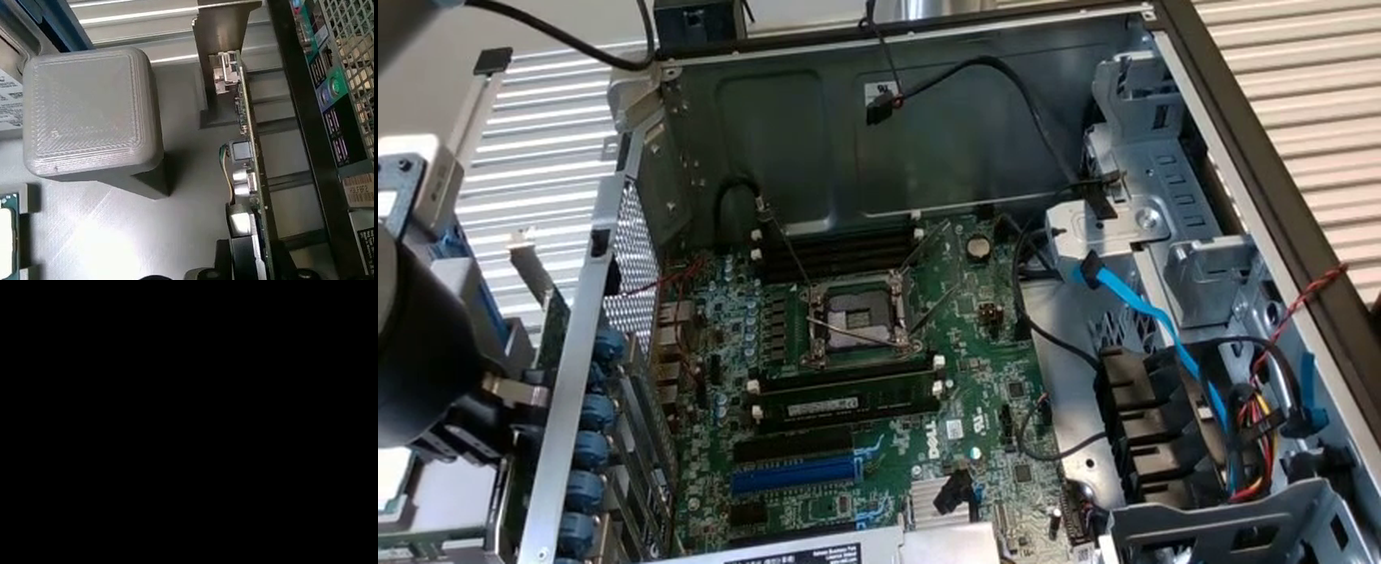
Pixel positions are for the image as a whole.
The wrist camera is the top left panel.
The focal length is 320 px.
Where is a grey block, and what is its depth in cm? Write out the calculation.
Location: (88, 109)
Endpoints: (23, 134), (160, 120)
Size in pixels = √((160 - 23)² + (134 - 120)²) = 138 px
Actual size ≈ 3.1 cm
Distance from the camera = focal length · actual size / size in pixels = 320 · 3.1 / 138 = 7.2 cm
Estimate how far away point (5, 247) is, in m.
0.178
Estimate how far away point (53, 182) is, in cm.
20.1
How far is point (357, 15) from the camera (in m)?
0.156
